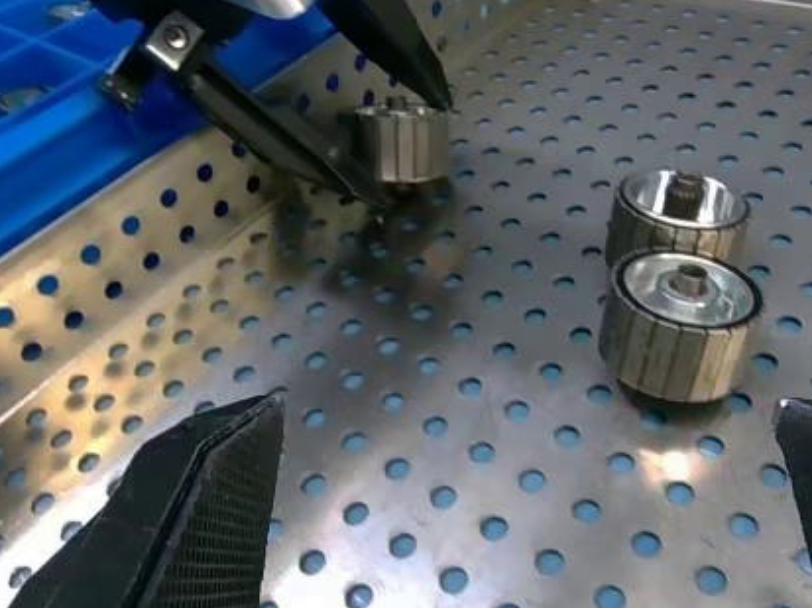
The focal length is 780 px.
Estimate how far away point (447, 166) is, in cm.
25.6
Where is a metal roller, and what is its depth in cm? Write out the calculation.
Position in the image: (681, 309)
Edges: (604, 312), (746, 340)
Size in pixels = sqrt((746 - 604)^2 + (340 - 312)^2) = 145 px
True size: about 3.2 cm
Depth = focal length * true size / size in pixels = 780 * 3.2 / 145 = 17.2 cm
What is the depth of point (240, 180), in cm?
25.6
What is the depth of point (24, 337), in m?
0.218
